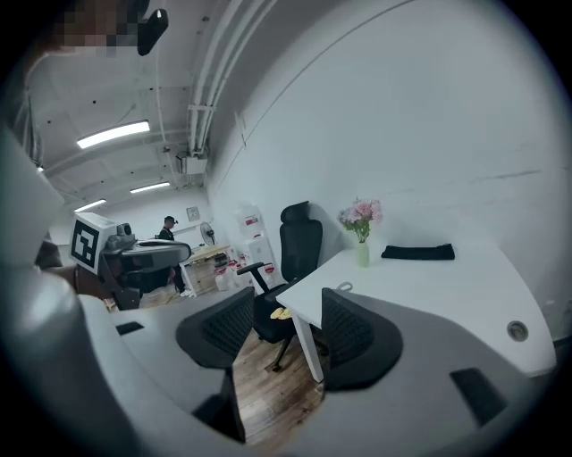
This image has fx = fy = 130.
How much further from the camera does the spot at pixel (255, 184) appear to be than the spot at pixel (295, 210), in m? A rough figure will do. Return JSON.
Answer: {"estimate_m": 0.6}
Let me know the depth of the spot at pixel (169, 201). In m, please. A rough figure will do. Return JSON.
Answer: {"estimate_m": 4.3}
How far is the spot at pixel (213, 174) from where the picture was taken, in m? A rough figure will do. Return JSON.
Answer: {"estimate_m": 3.4}
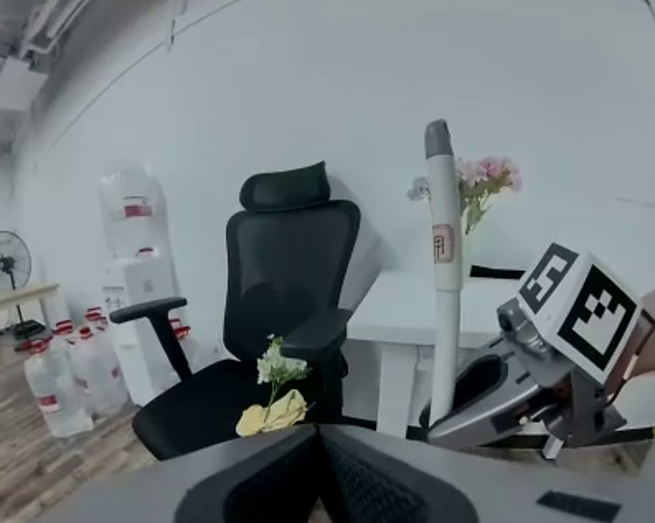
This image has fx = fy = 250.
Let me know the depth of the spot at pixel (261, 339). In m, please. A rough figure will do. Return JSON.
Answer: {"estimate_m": 0.8}
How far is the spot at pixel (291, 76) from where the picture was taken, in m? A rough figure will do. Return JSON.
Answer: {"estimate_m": 0.9}
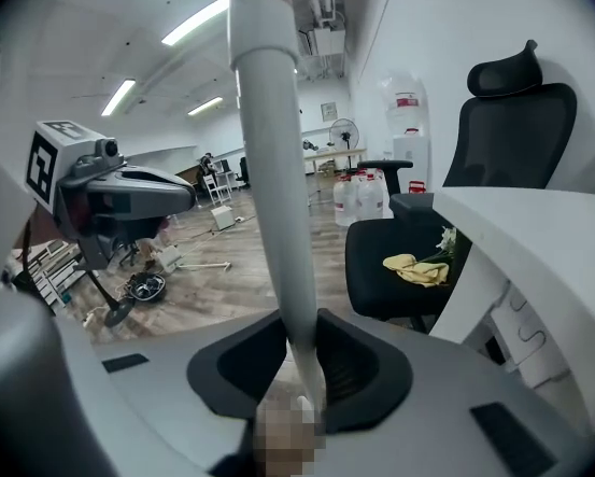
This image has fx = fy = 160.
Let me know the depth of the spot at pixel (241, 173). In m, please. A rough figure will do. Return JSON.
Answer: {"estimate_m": 5.8}
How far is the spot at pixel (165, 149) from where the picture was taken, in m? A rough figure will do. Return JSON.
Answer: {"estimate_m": 4.3}
